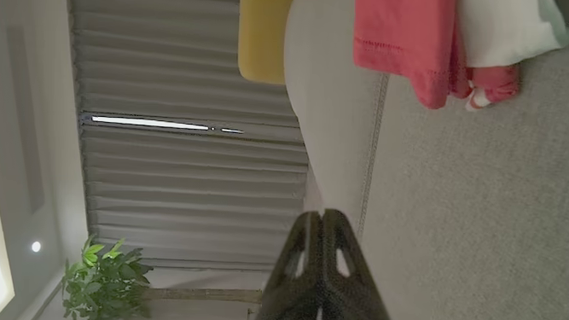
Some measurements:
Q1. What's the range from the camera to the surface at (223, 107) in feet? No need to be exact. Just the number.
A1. 12

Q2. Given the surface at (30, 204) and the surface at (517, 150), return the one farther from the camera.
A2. surface at (30, 204)

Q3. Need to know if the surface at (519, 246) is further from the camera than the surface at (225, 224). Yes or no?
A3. no

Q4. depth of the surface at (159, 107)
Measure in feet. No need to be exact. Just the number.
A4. 12

